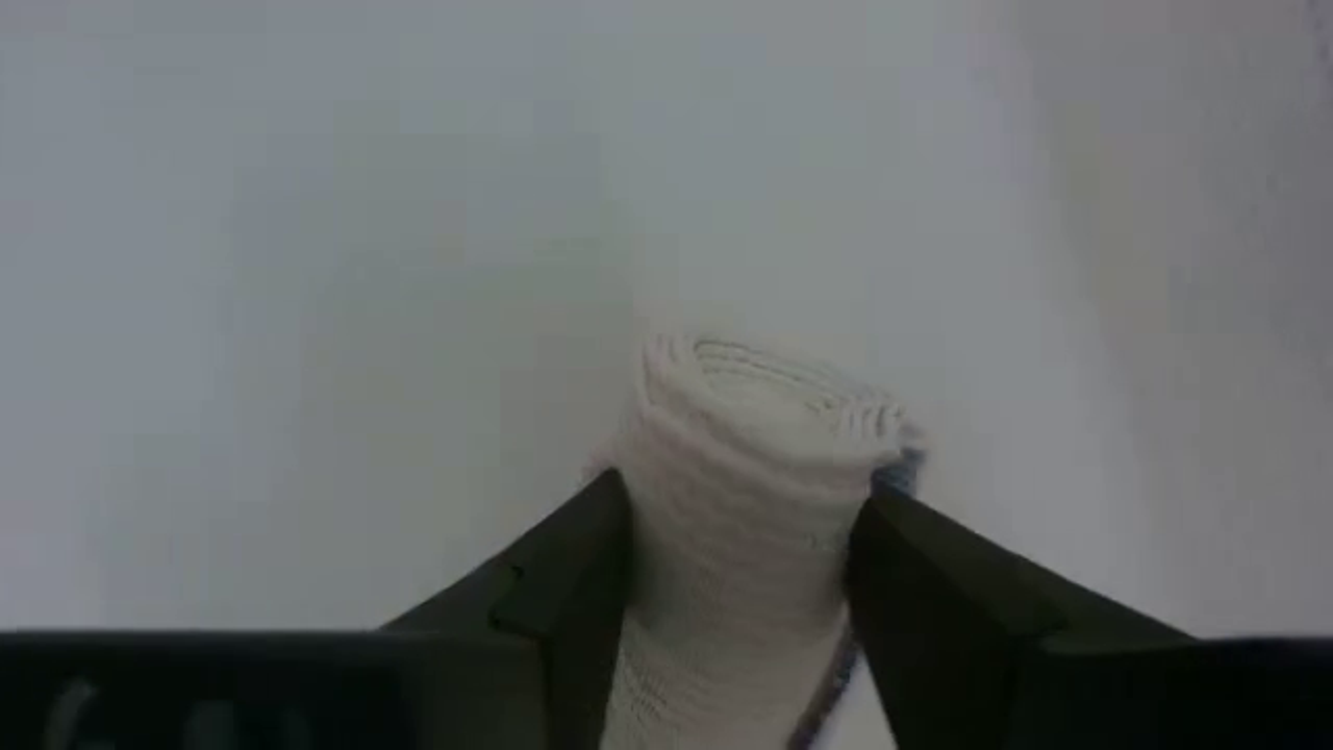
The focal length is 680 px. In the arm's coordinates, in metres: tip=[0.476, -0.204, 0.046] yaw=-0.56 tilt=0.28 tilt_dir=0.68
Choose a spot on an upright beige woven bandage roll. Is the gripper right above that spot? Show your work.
Upright beige woven bandage roll: at (742, 519)
Where the gripper would land: (733, 494)
Gap right in the picture ≈ -0.001 m
Gap up in the picture ≈ 0.000 m
Picture right, in the arm's axes = (cos(yaw), sin(yaw)) = (cos(-0.56), sin(-0.56)) = (0.847, -0.531)
Picture up, in the arm's axes = (-sin(yaw), cos(yaw)) = (0.531, 0.847)
Move = gap right · picture right + gap up · picture up = -0.001 · (0.847, -0.531) + 0.000 · (0.531, 0.847) = (-0.001, 0.001) m
Goal = tip + move = (0.476, -0.204) + (-0.001, 0.001) = (0.475, -0.203) m
Length of the move = √((-0.001)² + 0.001²) = 0.001 m
Lined up (within 0.02 m)? 0.001 < 0.02, so yes
